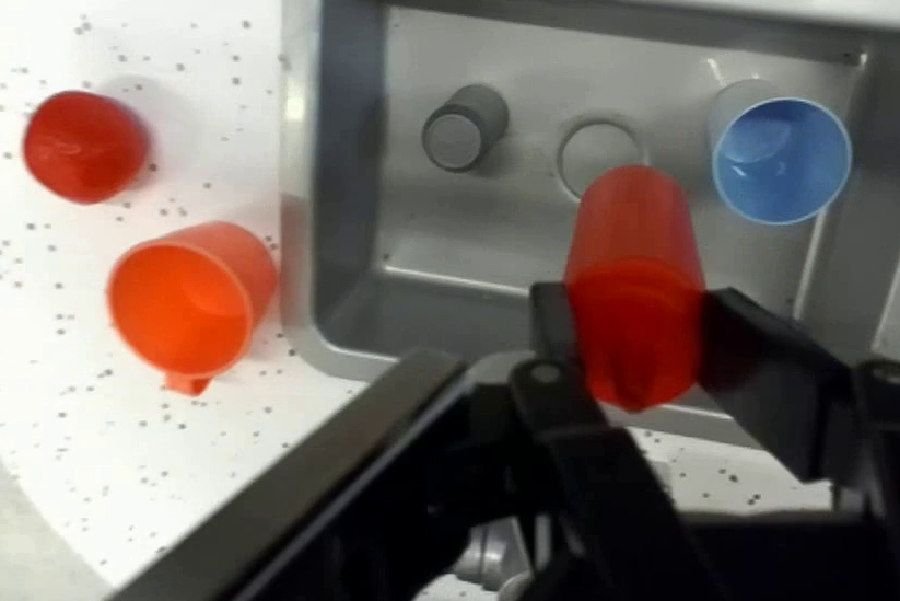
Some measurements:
Find the true width of the blue cup near 782,159. Round it. Write numbers in words.
Answer: five centimetres
Which is further into the scene, the red squeeze bottle near 634,245 or the grey sink near 301,182?
Answer: the grey sink
What's the distance from my viewpoint to the orange cup near 194,297? Round it. Write numbers in words.
Answer: thirty-four centimetres
